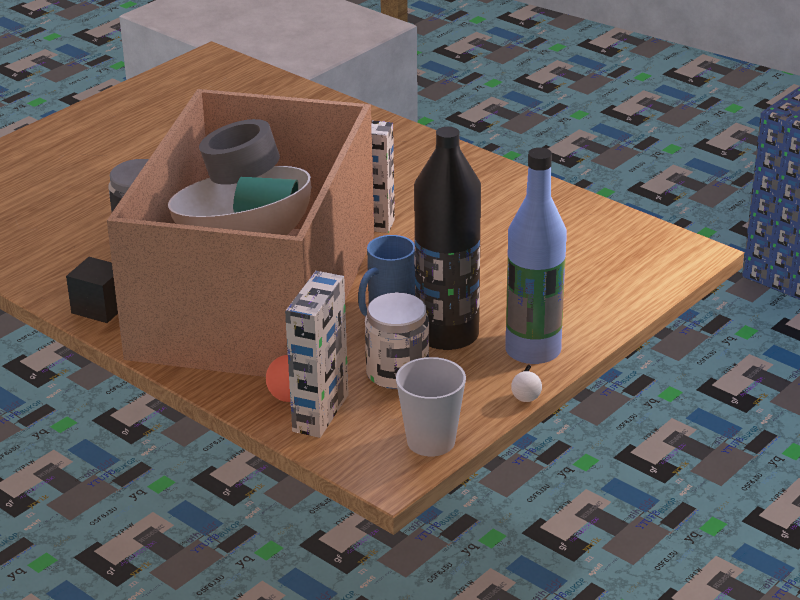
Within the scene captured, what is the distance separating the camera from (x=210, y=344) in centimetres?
232.7

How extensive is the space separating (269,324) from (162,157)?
30.3cm

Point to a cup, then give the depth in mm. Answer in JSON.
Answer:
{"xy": [430, 403], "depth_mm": 2131}

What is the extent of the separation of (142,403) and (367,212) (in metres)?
1.248

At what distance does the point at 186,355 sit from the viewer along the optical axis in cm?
234.6

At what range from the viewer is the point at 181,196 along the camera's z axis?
96.34 inches

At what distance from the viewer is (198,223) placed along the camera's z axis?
233.1 centimetres

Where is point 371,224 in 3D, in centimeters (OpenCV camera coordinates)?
(-4.2, -11.2, 260.7)

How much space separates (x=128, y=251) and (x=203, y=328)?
0.143 m

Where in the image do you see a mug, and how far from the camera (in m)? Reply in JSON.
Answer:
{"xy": [388, 268], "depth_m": 2.376}

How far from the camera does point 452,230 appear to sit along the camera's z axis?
2279 millimetres

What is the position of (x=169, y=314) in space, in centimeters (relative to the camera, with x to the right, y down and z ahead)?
(-30.4, 1.9, 231.4)

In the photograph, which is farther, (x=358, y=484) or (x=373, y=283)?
(x=373, y=283)

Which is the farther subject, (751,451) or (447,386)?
(751,451)

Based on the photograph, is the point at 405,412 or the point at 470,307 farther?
the point at 470,307

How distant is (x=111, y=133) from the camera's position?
291.5 centimetres

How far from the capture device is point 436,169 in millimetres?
2255

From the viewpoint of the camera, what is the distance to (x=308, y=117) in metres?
2.536

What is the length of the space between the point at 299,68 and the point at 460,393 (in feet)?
5.972
